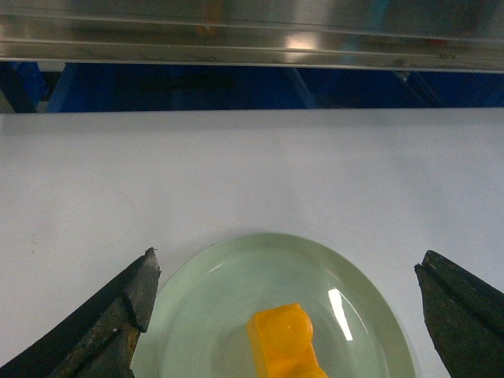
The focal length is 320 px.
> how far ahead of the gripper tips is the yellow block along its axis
~3.3 cm.
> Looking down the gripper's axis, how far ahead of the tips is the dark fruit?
There isn't a dark fruit in this view.
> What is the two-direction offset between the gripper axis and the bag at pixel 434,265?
I don't see any bag in this image.
